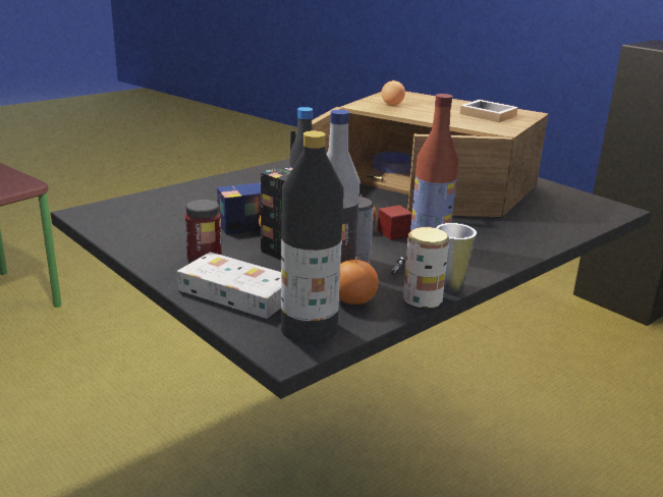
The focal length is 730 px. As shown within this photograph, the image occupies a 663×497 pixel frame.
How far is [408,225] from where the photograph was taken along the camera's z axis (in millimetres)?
1461

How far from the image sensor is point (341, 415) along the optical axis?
2096 millimetres

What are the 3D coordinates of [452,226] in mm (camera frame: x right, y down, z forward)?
(210, -38, 1261)

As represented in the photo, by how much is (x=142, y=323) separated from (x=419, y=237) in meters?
1.598

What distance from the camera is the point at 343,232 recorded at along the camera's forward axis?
1.211 m

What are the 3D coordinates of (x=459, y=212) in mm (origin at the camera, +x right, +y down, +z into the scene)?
(278, -78, 1578)

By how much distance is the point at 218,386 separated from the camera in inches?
86.61

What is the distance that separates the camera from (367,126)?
1.836 metres

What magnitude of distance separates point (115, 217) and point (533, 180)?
97.0 centimetres

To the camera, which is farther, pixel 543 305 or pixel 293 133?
pixel 543 305

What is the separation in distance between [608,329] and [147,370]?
160.0cm

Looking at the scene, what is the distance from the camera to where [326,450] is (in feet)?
6.409

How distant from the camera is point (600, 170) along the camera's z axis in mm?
2609

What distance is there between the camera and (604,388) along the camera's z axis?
7.431ft

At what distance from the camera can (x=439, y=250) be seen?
3.791ft

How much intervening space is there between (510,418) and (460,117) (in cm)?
93.7

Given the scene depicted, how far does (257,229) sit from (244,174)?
0.354 metres

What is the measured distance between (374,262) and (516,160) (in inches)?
17.64

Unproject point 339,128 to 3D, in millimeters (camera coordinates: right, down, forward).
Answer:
(13, -191, 1159)

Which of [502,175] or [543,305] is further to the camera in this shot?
[543,305]
